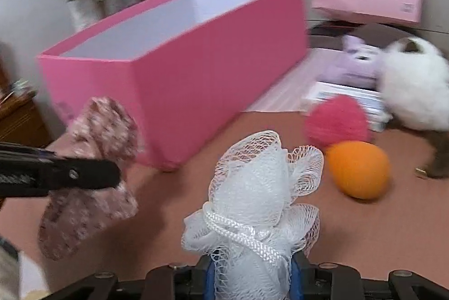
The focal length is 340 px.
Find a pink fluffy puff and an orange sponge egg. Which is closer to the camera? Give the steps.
Pink fluffy puff: at (337, 119), depth ≈ 26.2 cm
Orange sponge egg: at (360, 169), depth ≈ 21.9 cm
Depths: 21.9 < 26.2
Closer to the camera: orange sponge egg
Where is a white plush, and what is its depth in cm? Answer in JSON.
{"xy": [416, 81], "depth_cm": 24.5}
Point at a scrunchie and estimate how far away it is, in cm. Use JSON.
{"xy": [103, 133], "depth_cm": 20.8}
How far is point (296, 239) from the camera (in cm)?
12.6
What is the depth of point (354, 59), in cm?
34.2
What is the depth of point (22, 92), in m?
1.043
